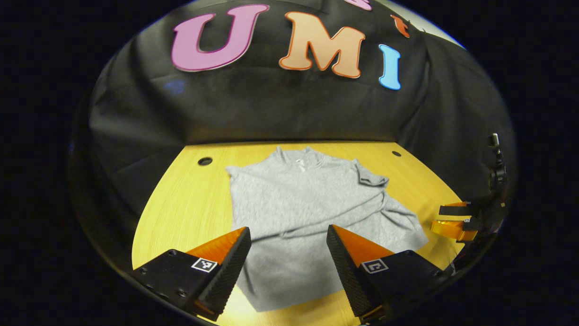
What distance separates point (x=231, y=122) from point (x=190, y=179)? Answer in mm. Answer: 248
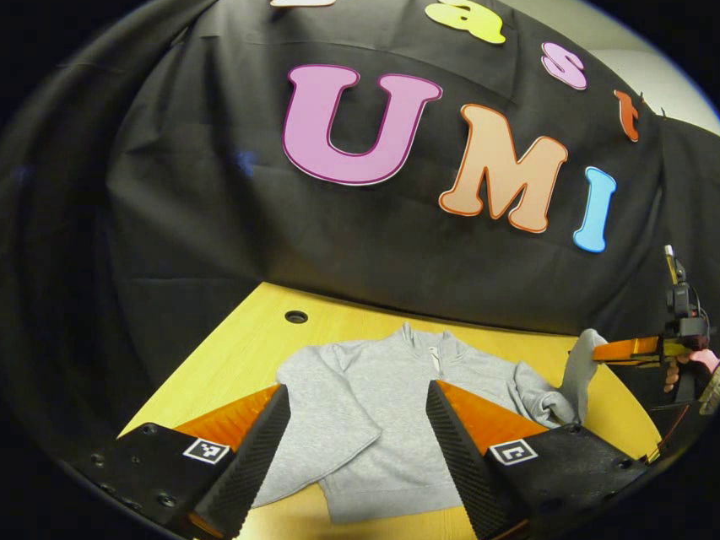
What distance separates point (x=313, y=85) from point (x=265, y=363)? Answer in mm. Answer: 634
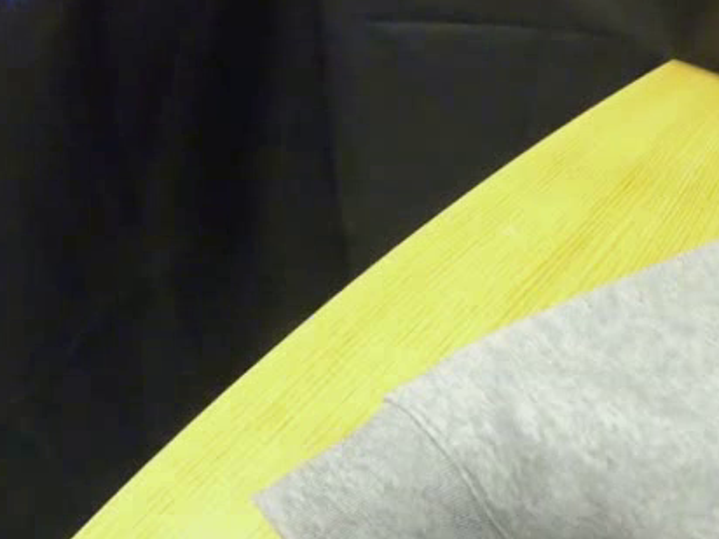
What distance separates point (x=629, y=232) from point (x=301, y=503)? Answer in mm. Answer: 221
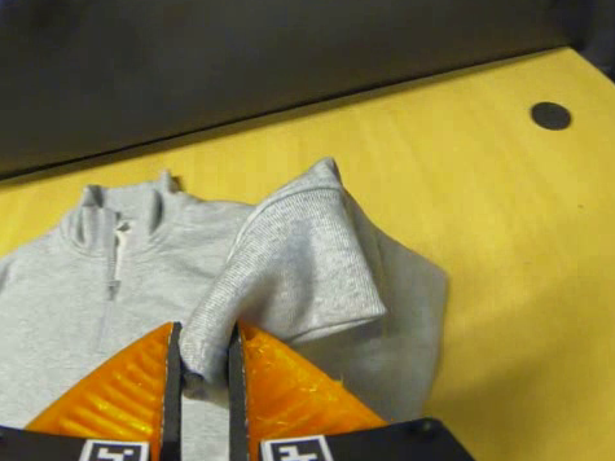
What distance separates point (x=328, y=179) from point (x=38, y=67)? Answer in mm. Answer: 448
